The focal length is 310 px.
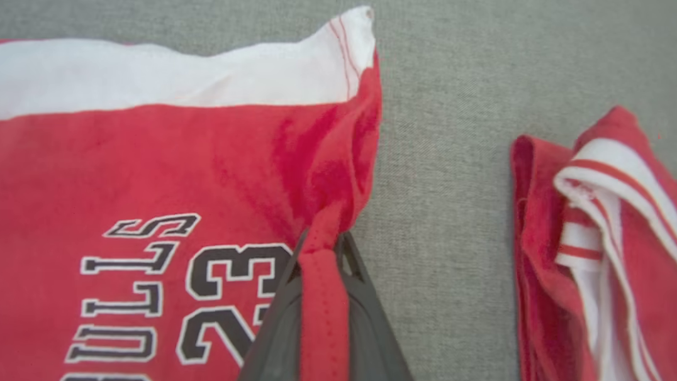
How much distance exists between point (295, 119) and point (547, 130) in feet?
0.417

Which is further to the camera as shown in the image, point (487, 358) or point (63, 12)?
point (63, 12)

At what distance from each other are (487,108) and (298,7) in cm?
10.3

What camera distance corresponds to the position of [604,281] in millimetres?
109

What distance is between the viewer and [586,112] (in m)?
0.170

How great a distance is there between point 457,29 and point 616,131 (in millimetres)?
97

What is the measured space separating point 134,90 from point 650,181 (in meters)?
0.196

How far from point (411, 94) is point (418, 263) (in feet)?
0.258

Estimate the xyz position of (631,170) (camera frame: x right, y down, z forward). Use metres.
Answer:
(0.100, -0.007, 0.103)

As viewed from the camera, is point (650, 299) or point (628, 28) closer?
point (650, 299)

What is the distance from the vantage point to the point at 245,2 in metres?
0.154

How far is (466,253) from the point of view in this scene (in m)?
0.128

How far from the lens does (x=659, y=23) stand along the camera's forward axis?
0.742ft

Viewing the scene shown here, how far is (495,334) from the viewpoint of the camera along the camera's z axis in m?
0.119

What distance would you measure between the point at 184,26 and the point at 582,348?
0.681ft

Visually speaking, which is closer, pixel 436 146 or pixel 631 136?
pixel 631 136

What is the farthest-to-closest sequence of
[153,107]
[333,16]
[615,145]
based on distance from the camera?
[333,16], [153,107], [615,145]

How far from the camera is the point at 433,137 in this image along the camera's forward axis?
14.4cm

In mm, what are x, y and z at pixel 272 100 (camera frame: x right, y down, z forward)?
(-27, -37, 131)

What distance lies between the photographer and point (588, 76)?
0.181m

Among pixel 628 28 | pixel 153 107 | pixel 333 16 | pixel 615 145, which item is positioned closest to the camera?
pixel 615 145

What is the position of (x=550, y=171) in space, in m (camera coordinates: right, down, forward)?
(0.086, -0.008, 0.126)

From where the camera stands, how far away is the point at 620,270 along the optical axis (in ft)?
0.348
